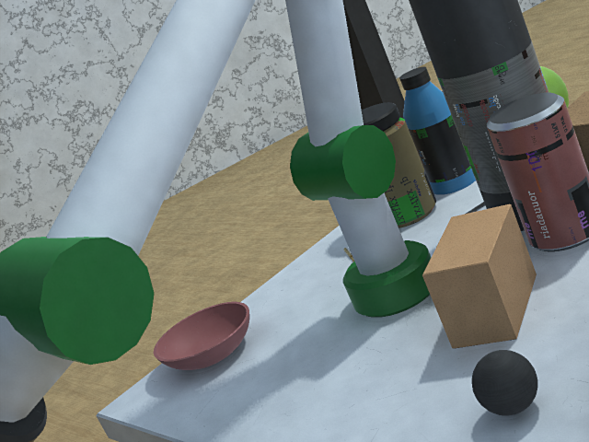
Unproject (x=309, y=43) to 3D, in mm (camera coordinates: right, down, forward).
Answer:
(12, -145, 800)

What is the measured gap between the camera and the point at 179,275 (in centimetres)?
336.6

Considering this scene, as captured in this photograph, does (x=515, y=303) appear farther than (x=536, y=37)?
No

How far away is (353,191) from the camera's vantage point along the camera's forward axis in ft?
2.62

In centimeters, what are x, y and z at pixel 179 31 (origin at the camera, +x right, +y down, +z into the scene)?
(-7.2, -11.8, 60.6)

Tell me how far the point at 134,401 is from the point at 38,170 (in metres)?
3.40

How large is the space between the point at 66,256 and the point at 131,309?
0.04 m

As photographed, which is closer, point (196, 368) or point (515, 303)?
point (515, 303)

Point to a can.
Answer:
(543, 169)

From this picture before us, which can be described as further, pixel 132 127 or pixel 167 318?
pixel 167 318

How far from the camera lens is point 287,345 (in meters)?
0.87

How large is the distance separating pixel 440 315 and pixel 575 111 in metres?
0.33

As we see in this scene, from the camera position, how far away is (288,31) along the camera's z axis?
14.498ft

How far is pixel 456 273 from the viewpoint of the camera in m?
0.72

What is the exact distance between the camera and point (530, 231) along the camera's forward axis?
0.83 metres

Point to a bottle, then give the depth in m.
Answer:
[434, 133], 1.023 m

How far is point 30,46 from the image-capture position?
13.249 feet

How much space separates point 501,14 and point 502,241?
0.21m

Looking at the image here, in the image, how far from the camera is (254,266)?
124.02 inches
